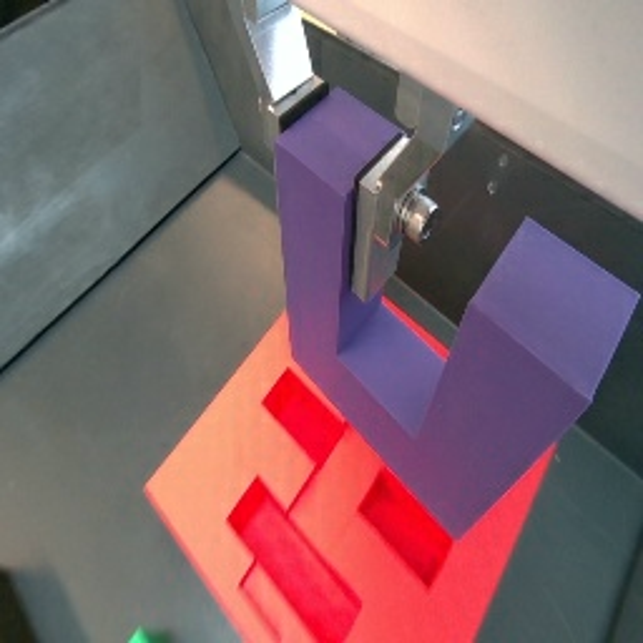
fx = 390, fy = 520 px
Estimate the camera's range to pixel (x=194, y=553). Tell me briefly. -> Roughly 0.283 meters.
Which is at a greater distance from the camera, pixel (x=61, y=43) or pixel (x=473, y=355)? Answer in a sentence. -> Pixel (x=61, y=43) is the more distant one.
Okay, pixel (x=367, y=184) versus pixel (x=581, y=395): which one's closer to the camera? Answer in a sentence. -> The closer one is pixel (x=581, y=395).
